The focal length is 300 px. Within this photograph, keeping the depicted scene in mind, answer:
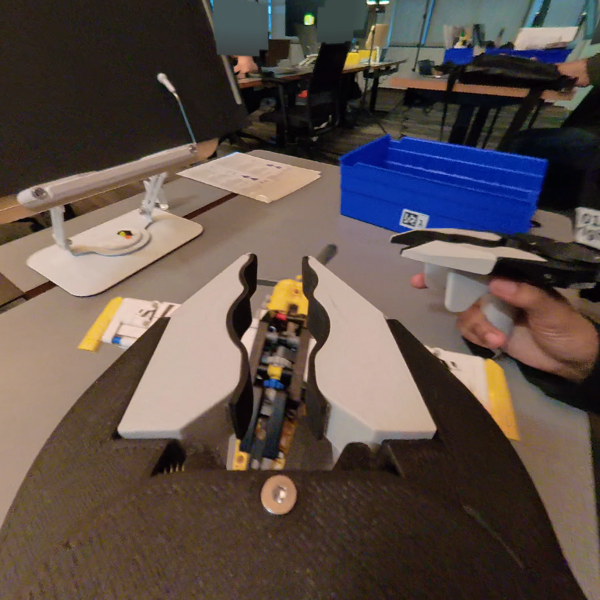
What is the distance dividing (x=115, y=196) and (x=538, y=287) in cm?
230.3

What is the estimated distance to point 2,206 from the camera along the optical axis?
262 millimetres

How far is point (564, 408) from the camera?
295 mm

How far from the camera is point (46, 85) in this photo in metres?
0.278

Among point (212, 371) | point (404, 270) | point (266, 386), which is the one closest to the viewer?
point (212, 371)

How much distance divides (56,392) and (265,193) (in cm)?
49.7

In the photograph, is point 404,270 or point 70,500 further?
point 404,270

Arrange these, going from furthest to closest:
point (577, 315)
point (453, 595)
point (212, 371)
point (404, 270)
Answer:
point (404, 270) → point (577, 315) → point (212, 371) → point (453, 595)

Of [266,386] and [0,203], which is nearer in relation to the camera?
[266,386]

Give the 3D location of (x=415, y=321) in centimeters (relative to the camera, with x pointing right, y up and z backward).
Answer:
(13.6, -2.5, -36.7)

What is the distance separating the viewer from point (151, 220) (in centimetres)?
50.5

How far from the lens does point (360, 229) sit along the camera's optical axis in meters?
0.529

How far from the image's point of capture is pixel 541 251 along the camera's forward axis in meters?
0.254

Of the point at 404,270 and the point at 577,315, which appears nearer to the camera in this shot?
the point at 577,315

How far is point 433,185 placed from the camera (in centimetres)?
43.7

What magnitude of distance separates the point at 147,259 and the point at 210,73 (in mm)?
284

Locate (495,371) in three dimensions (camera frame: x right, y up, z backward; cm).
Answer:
(12.4, -4.5, -20.1)

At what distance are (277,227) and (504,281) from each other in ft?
1.197

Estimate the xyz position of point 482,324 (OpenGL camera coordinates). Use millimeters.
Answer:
(167, -22, -288)

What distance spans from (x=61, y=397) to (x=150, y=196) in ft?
1.079

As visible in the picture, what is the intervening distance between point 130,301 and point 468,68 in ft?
5.587

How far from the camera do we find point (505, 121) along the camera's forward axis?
3.907 m

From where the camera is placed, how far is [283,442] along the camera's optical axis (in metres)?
0.194
